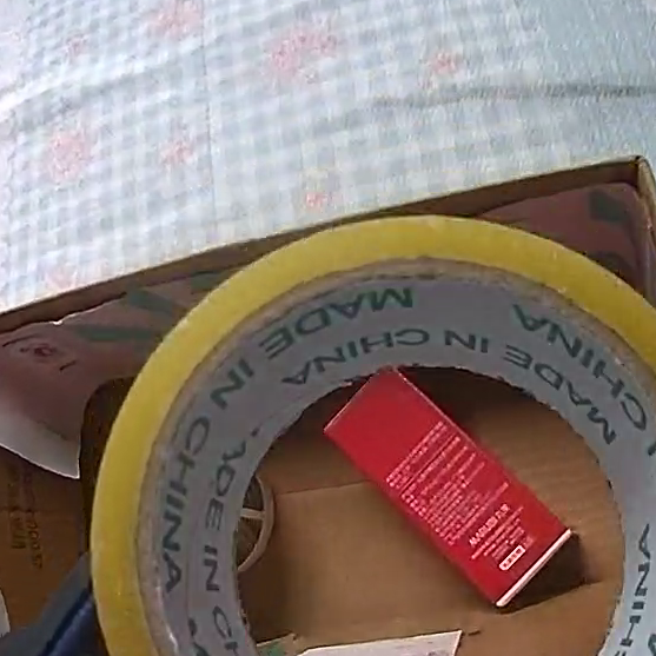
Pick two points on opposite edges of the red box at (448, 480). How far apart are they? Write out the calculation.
True size ≈ 4.1 cm
Edge pixels: (409, 520), (482, 448)
Size in the image = √((482 - 409)² + (520 - 448)²) = 103 px
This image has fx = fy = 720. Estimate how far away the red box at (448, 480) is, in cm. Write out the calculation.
Distance = focal length × true size / size in the image = 720 × 4.1 / 103 = 28.7 cm
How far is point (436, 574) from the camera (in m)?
0.31
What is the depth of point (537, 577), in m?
0.29
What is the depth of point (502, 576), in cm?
27.0
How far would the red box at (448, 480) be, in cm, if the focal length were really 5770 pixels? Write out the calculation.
Distance = focal length × true size / size in the image = 5770 × 4.1 / 103 = 229.7 cm
